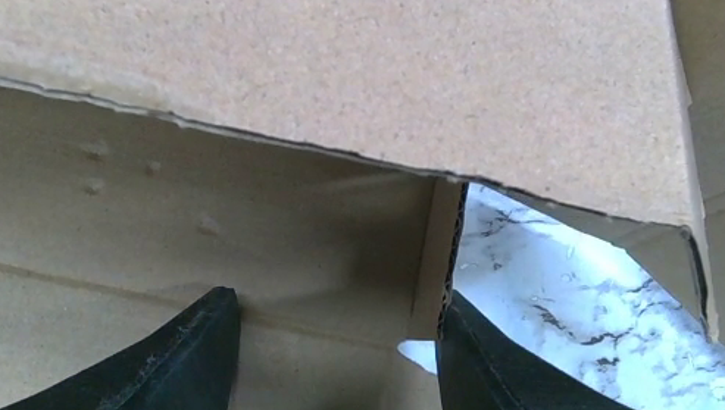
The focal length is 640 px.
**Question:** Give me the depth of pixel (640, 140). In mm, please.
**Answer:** about 72 millimetres

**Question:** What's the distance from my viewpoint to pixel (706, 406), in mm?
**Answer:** about 178 millimetres

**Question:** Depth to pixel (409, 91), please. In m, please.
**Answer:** about 0.069 metres

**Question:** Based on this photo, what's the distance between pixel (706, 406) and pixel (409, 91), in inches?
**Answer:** about 6.3 inches

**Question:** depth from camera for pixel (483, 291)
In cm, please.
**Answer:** about 17.1 centimetres

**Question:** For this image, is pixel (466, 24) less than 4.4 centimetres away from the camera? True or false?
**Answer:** false

